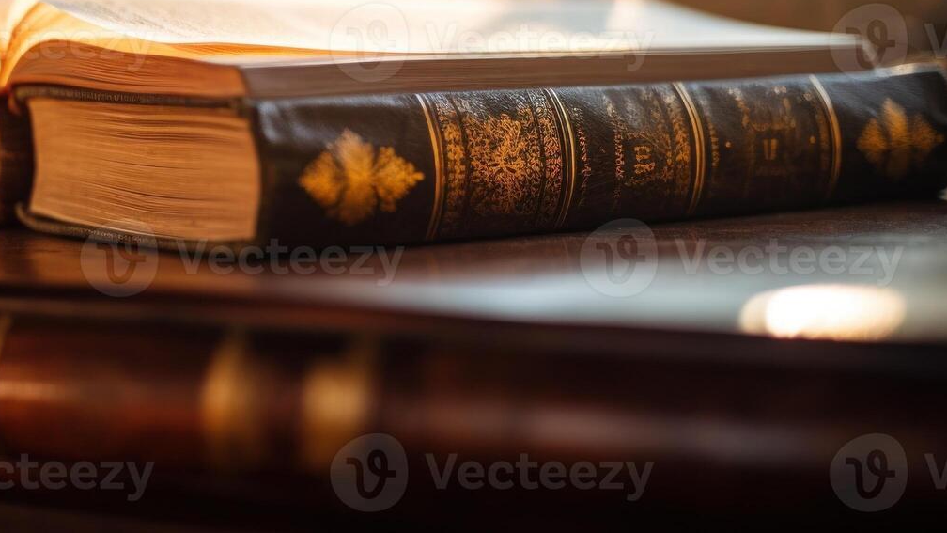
Could you tell me the width of the gold floral emblem on spine near 357,179?
2.7 centimetres

The dark leather book cover near 584,152 is how far from the camera?
(A) 103.0 centimetres
(B) 64.4 centimetres
(C) 40.3 centimetres
(D) 164.6 centimetres
(C) 40.3 centimetres

How far from the gold floral emblem on spine near 357,179 is the dark leather book cover near 584,152?
(A) 6.6 centimetres
(B) 3.3 centimetres
(A) 6.6 centimetres

